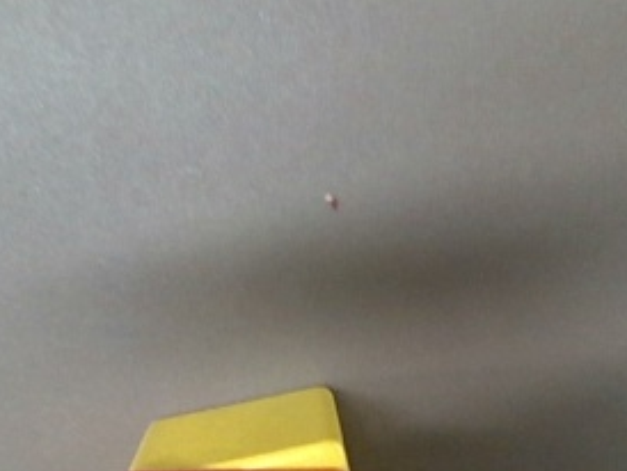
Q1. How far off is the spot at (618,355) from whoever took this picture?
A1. I'd say 0.243 m.

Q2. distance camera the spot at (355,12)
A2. Around 0.229 m.

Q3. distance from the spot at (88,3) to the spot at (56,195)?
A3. That's roughly 0.050 m.

